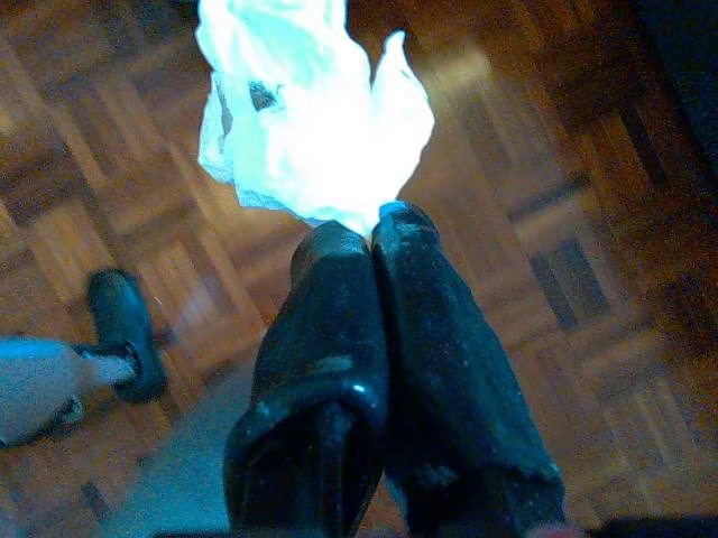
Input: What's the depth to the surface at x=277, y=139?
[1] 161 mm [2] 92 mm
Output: 2
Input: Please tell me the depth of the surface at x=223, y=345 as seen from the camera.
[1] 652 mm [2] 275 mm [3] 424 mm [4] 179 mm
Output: 1
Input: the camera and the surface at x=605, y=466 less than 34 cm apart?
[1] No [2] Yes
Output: 1
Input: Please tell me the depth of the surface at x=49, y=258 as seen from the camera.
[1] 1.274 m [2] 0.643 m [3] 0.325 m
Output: 2
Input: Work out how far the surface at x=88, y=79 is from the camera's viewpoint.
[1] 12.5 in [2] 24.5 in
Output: 2
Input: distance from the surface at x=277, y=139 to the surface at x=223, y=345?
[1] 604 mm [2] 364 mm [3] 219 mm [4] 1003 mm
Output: 1
